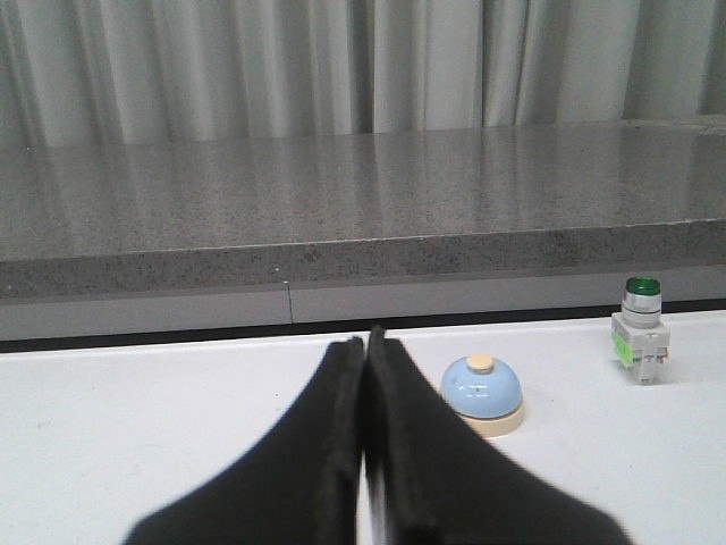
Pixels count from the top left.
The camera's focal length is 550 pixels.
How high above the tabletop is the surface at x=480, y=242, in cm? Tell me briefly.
It's 8.8 cm up.
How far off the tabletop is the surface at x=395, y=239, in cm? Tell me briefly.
It's 9.5 cm up.
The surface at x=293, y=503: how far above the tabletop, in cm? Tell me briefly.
It's 22.1 cm up.
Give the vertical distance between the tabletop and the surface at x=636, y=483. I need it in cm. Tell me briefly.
Its height is 0.0 cm.
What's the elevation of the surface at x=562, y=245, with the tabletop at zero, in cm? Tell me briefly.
It's 8.0 cm up.
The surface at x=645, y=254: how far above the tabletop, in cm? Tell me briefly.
It's 6.7 cm up.
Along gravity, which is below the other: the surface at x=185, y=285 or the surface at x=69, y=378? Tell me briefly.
It's the surface at x=69, y=378.
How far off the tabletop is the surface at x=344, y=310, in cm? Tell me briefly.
Its height is 1.8 cm.
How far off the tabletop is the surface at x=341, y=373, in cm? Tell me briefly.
It's 21.0 cm up.
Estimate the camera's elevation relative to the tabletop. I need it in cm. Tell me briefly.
The camera is at 26.8 cm.
